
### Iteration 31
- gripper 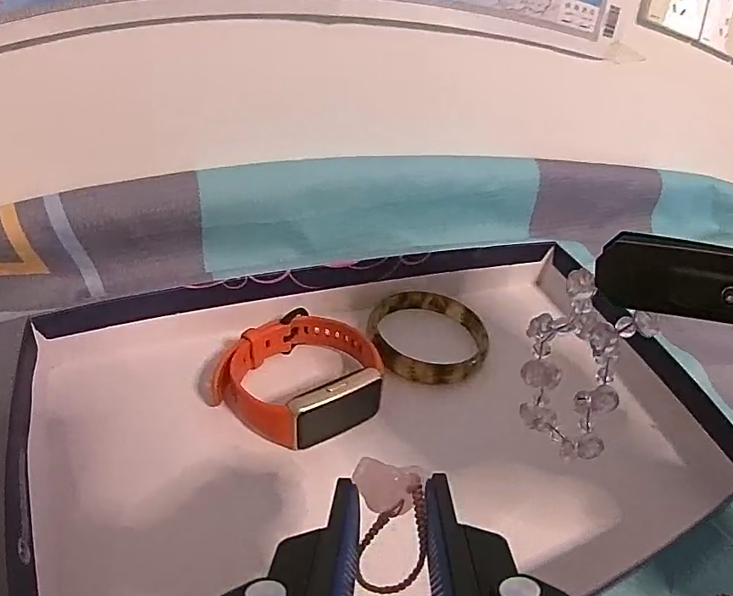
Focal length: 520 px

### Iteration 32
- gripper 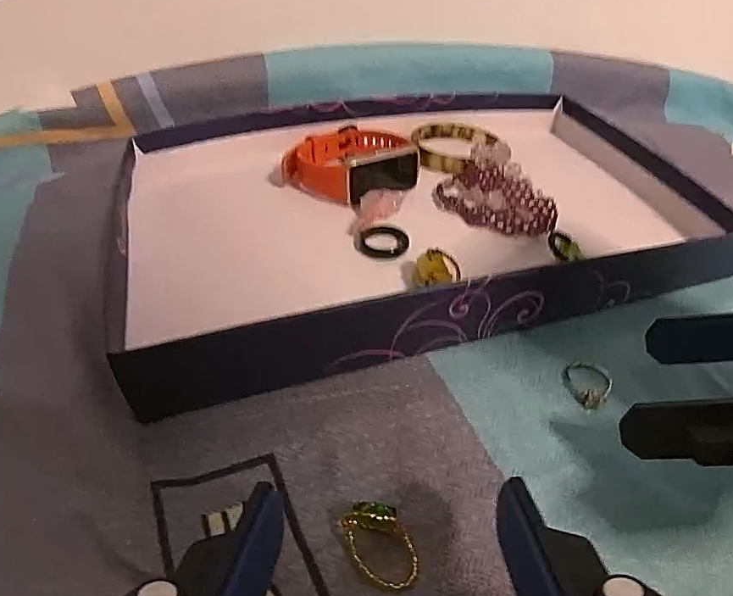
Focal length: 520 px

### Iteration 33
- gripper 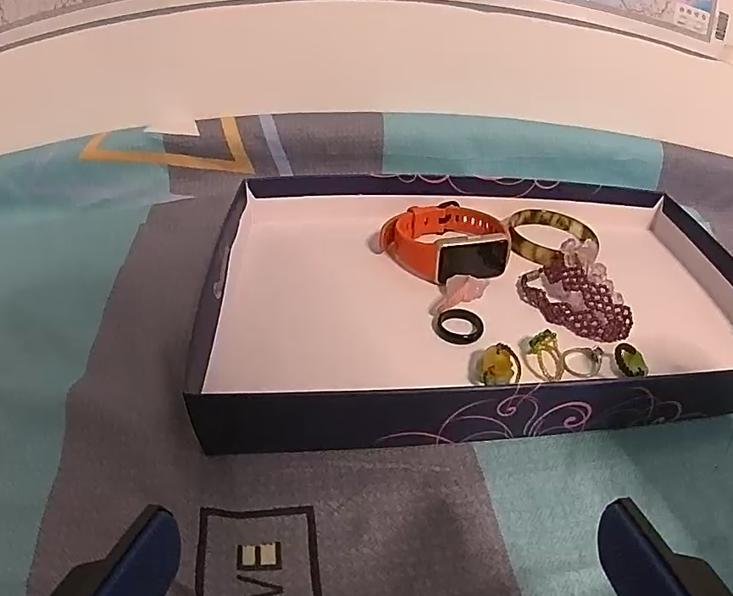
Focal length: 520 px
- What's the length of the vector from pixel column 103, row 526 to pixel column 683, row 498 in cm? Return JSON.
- {"value_cm": 22.0}
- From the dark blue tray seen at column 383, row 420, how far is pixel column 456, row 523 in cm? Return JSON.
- {"value_cm": 4.4}
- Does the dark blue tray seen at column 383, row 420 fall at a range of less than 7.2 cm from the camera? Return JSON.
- {"value": false}
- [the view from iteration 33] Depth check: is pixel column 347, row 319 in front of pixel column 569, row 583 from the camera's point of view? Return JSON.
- {"value": false}
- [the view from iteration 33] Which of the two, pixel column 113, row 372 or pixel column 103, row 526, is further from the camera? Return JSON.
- {"value": "pixel column 113, row 372"}
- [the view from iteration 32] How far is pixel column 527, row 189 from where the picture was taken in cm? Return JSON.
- {"value_cm": 24.9}
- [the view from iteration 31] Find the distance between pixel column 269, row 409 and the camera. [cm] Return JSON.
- {"value_cm": 19.4}
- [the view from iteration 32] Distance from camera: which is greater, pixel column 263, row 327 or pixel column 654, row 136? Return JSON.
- {"value": "pixel column 654, row 136"}
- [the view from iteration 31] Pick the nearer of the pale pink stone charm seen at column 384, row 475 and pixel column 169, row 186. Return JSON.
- {"value": "pale pink stone charm seen at column 384, row 475"}
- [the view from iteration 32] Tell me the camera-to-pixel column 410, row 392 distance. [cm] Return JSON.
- {"value_cm": 17.3}
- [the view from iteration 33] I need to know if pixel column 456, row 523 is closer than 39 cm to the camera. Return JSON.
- {"value": true}
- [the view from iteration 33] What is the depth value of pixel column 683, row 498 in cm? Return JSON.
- {"value_cm": 16.7}
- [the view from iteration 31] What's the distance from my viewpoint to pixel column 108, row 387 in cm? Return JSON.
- {"value_cm": 21.4}
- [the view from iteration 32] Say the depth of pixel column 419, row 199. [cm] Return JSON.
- {"value_cm": 26.9}
